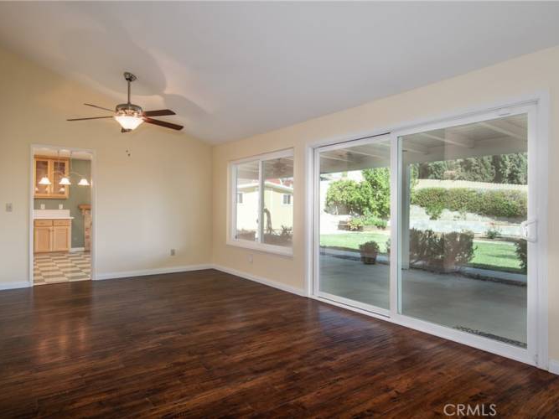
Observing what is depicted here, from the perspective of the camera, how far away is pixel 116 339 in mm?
3274

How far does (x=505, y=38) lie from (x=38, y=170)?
33.2ft

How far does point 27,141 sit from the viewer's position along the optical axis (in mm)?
5355

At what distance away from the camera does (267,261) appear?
5817mm

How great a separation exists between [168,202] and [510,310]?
560cm

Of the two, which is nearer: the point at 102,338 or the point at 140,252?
the point at 102,338

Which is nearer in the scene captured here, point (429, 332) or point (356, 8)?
point (356, 8)

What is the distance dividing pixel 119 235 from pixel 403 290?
4.81 metres

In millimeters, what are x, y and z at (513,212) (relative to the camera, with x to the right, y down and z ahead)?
(1994, 25, 3079)

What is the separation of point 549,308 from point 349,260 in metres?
2.20

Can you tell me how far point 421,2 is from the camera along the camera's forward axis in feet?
8.72

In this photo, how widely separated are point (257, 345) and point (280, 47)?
2889 mm

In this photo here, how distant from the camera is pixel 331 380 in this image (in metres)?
2.56

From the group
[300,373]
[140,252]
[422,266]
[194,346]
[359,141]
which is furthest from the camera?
[140,252]

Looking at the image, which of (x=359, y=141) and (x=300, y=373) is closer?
(x=300, y=373)

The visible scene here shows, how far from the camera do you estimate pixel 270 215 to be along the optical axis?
19.9 feet

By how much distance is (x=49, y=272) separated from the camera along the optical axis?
254 inches

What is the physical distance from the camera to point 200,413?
210cm

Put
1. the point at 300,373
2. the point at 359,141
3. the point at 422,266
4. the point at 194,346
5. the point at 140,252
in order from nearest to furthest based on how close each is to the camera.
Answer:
the point at 300,373
the point at 194,346
the point at 422,266
the point at 359,141
the point at 140,252

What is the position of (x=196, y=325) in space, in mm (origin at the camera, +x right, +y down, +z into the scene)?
(-885, 1235, 3705)

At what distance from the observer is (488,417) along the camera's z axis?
7.03 feet

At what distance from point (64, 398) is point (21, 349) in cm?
115

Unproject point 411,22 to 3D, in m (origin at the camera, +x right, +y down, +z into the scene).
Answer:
(1.06, -1.50, 2.85)
